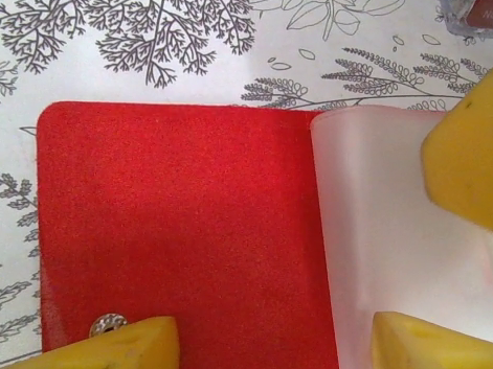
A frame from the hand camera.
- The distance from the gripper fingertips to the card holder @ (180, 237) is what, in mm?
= 33
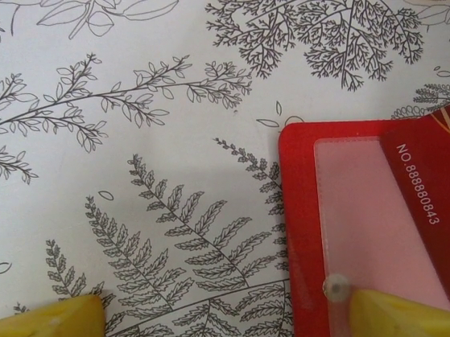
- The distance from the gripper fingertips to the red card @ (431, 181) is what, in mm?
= 73
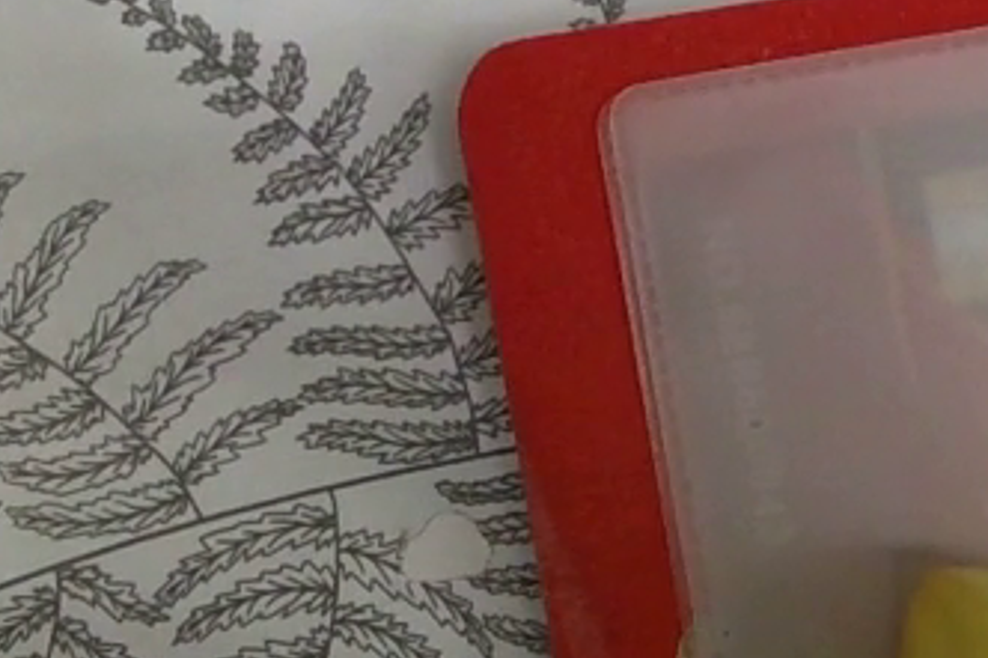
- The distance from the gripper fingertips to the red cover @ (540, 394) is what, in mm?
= 26
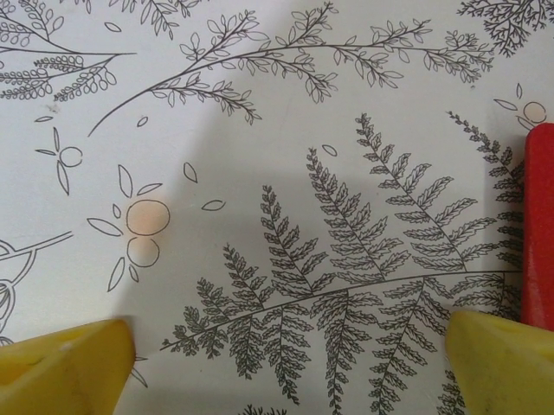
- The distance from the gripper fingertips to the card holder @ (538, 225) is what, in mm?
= 75
